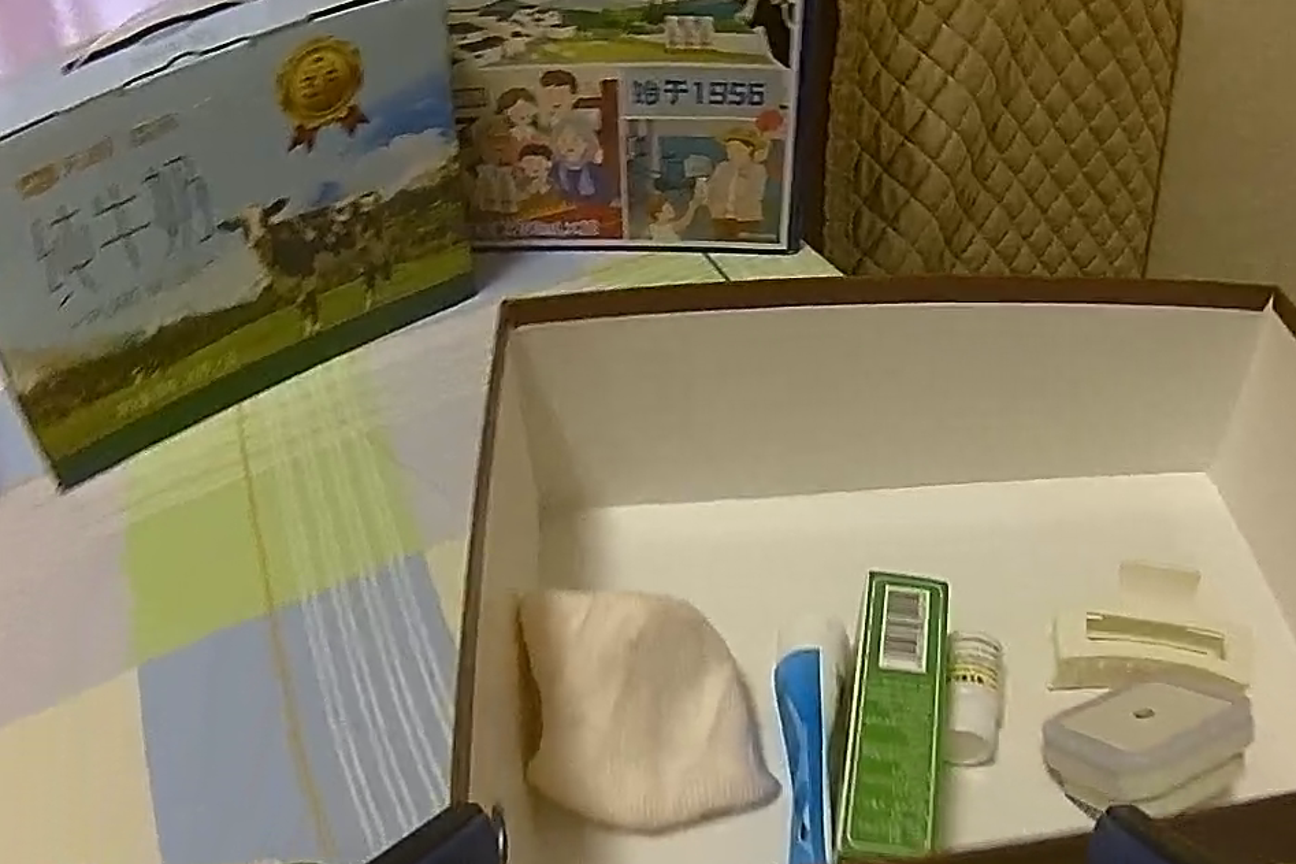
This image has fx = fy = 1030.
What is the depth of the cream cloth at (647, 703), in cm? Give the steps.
True size: about 8.4 cm
Edges: (642, 594), (654, 833)
Size in the image = sqrt((654 - 642)^2 + (833 - 594)^2) = 239 px
Depth = focal length * true size / size in the image = 1030 * 8.4 / 239 = 36.2 cm
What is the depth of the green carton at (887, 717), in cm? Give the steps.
True size: about 3.4 cm
Edges: (841, 715), (943, 720)
Size in the image = sqrt((943 - 841)^2 + (720 - 715)^2) = 102 px
Depth = focal length * true size / size in the image = 1030 * 3.4 / 102 = 34.3 cm
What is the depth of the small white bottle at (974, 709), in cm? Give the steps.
True size: about 5.1 cm
Edges: (971, 767), (978, 635)
Size in the image = sqrt((978 - 971)^2 + (767 - 635)^2) = 132 px
Depth = focal length * true size / size in the image = 1030 * 5.1 / 132 = 39.8 cm
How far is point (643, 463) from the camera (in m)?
0.450
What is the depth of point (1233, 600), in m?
0.453
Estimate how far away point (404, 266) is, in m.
0.529
